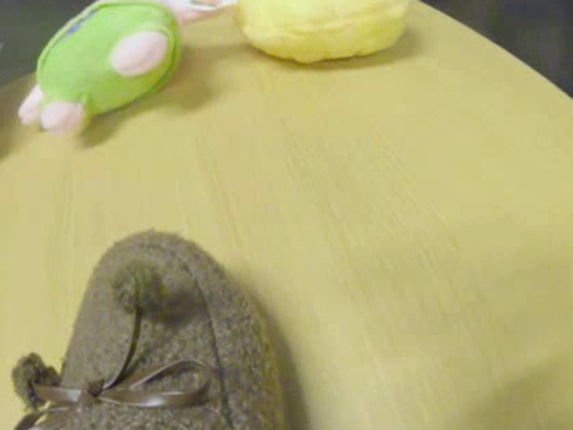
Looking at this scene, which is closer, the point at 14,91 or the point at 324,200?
the point at 324,200

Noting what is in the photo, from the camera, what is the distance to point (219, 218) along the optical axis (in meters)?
0.294

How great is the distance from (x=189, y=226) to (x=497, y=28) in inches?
29.83

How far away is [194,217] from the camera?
0.979 ft

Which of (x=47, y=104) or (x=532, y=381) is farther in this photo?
(x=47, y=104)

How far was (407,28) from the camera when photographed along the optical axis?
0.451 m

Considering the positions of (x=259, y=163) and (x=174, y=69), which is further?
(x=174, y=69)

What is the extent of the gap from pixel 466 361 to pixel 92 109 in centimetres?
37.4

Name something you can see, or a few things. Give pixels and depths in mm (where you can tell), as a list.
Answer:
- yellow cushion-like toy (323, 8): 355 mm
- green plush toy (106, 57): 338 mm
- brown fuzzy slipper (159, 371)
- wooden table (482, 261): 246 mm

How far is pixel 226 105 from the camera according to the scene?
1.253ft

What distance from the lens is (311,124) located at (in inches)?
13.68

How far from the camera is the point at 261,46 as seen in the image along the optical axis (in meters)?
0.392

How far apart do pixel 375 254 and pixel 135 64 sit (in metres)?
0.249

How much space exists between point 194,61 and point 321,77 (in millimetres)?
145

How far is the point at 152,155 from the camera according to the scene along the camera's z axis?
35.2cm

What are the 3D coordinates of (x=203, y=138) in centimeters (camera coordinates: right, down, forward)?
(-6.5, -7.2, 35.5)

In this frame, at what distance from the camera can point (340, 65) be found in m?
0.405

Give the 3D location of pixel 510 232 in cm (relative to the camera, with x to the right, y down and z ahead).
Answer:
(13.8, 0.6, 25.8)
